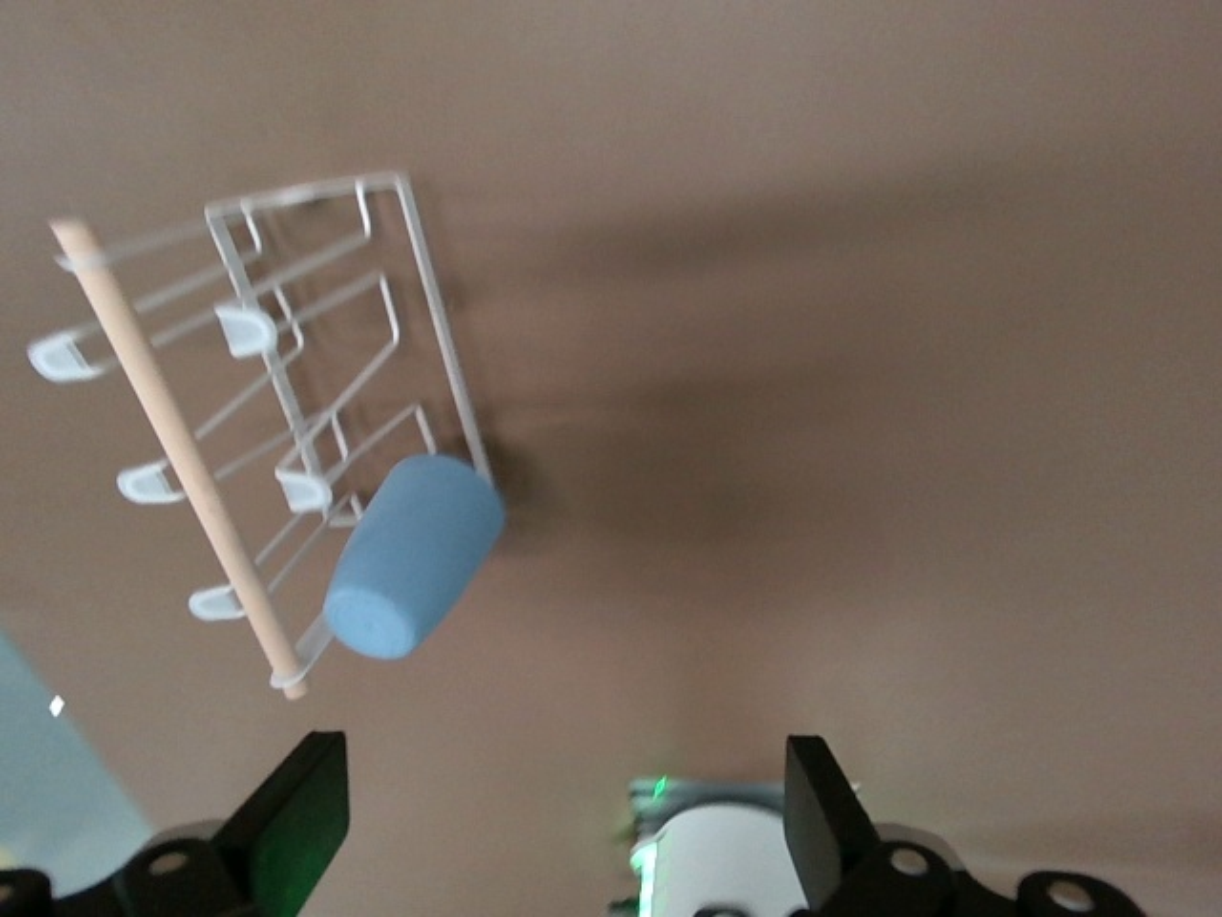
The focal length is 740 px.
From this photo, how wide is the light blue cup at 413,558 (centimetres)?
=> 7.0
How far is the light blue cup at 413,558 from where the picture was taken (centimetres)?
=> 39.1
